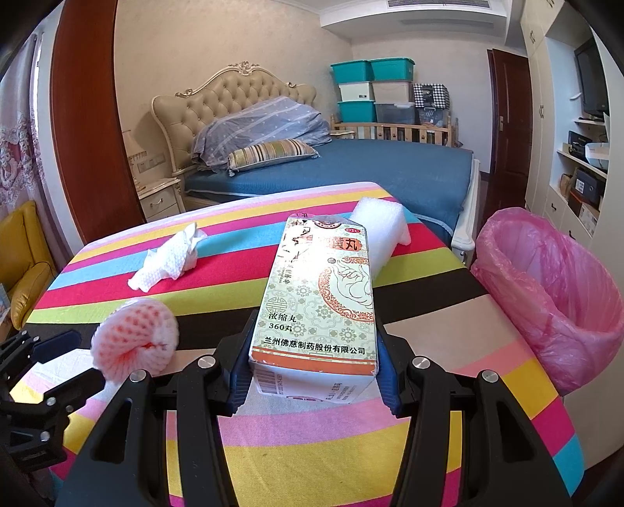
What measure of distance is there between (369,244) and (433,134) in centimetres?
312.3

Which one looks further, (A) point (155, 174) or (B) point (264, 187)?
(A) point (155, 174)

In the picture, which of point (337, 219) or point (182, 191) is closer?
point (337, 219)

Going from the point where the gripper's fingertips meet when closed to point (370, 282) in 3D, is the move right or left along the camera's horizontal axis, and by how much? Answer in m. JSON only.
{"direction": "right", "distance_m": 0.027}

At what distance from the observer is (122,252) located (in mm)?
367

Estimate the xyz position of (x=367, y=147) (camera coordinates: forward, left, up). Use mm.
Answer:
(1657, -403, 836)

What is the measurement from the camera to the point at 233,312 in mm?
217

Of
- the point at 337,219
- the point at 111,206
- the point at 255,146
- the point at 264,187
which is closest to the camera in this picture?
the point at 337,219

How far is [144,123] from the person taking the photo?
1.358 m

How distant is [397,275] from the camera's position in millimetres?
236

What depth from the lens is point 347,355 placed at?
3.52 inches

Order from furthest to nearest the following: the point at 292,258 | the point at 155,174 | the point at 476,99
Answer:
the point at 476,99 → the point at 155,174 → the point at 292,258

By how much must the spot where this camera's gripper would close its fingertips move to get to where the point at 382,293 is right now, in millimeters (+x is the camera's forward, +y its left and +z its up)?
(89, -63, 3)

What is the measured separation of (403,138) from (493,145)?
4.924 ft

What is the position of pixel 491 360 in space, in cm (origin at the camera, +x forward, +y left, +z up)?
(13.7, -13.9, -8.0)

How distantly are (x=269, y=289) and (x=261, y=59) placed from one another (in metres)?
2.956

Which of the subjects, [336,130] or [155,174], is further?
[336,130]

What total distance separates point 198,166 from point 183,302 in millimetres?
1842

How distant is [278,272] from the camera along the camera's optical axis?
0.119 metres

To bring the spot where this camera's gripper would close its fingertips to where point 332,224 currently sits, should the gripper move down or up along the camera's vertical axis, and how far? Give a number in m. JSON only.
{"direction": "up", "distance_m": 0.058}

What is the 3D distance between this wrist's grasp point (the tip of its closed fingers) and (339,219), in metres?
0.070

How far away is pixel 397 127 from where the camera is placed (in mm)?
2740

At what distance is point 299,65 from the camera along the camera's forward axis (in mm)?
2394

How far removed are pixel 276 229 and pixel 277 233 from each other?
13 mm

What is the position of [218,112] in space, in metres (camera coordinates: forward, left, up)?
(1.789, 0.872, 1.331)

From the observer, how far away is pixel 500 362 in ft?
0.438

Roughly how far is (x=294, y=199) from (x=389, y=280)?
0.278m
